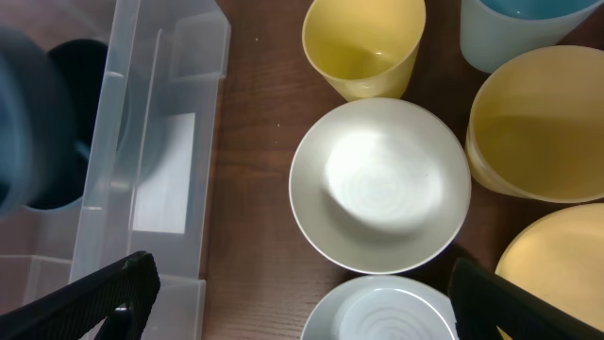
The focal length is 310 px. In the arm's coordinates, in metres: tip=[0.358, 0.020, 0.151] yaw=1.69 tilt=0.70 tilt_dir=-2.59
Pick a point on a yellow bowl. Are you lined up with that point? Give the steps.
Yellow bowl: at (552, 259)
Where the gripper would land if it went straight down: (363, 252)
Offset right in the picture ~ 0.120 m
Offset up in the picture ~ -0.002 m
Picture right, in the arm's axes = (cos(yaw), sin(yaw)) = (cos(1.69), sin(1.69)) = (-0.119, 0.993)
Picture up, in the arm's axes = (-sin(yaw), cos(yaw)) = (-0.993, -0.119)
Move = offset right * picture right + offset up * picture up = 0.120 * (-0.119, 0.993) + (-0.002) * (-0.993, -0.119) = (-0.012, 0.119) m
New position = tip + move = (0.358, 0.020) + (-0.012, 0.119) = (0.346, 0.139) m
Distance to move = sqrt((-0.012)**2 + 0.119**2) = 0.120 m
Lined up (within 0.02 m)? 0.120 >= 0.02, so no
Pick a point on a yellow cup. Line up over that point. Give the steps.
Yellow cup: at (361, 33)
Where the gripper would land if it went straight down: (363, 252)
Offset right in the picture ~ 0.006 m
Offset up in the picture ~ 0.168 m
Picture right, in the arm's axes = (cos(yaw), sin(yaw)) = (cos(1.69), sin(1.69)) = (-0.119, 0.993)
Picture up, in the arm's axes = (-sin(yaw), cos(yaw)) = (-0.993, -0.119)
Move = offset right * picture right + offset up * picture up = 0.006 * (-0.119, 0.993) + 0.168 * (-0.993, -0.119) = (-0.168, -0.014) m
New position = tip + move = (0.358, 0.020) + (-0.168, -0.014) = (0.190, 0.006) m
Distance to move = sqrt((-0.168)**2 + (-0.014)**2) = 0.169 m
Already lined up (within 0.02 m)? 0.169 >= 0.02, so no
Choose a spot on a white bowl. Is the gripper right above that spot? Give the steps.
White bowl: at (380, 173)
Where the gripper would land if it went straight down: (363, 252)
Offset right in the picture ~ 0.012 m
Offset up in the picture ~ 0.061 m
Picture right, in the arm's axes = (cos(yaw), sin(yaw)) = (cos(1.69), sin(1.69)) = (-0.119, 0.993)
Picture up, in the arm's axes = (-sin(yaw), cos(yaw)) = (-0.993, -0.119)
Move = offset right * picture right + offset up * picture up = 0.012 * (-0.119, 0.993) + 0.061 * (-0.993, -0.119) = (-0.062, 0.005) m
New position = tip + move = (0.358, 0.020) + (-0.062, 0.005) = (0.296, 0.025) m
Distance to move = sqrt((-0.062)**2 + 0.005**2) = 0.062 m
Lined up (within 0.02 m)? 0.062 >= 0.02, so no
